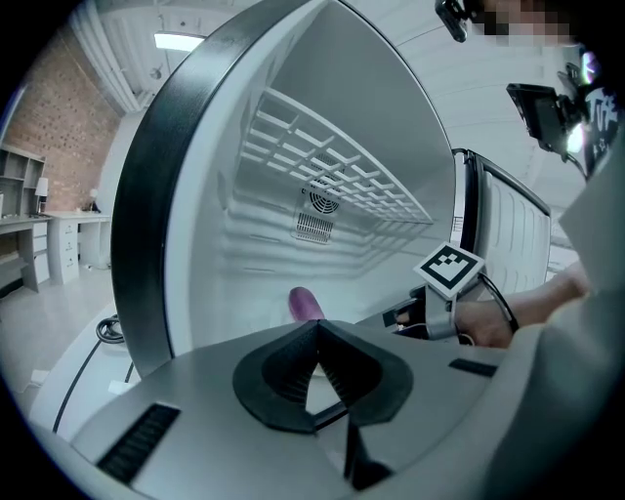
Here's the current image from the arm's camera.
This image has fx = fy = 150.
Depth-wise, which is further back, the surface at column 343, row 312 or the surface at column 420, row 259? The surface at column 343, row 312, by depth.
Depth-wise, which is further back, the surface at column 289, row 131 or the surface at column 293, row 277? The surface at column 293, row 277, by depth.
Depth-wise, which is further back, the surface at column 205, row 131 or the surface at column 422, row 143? The surface at column 422, row 143, by depth.
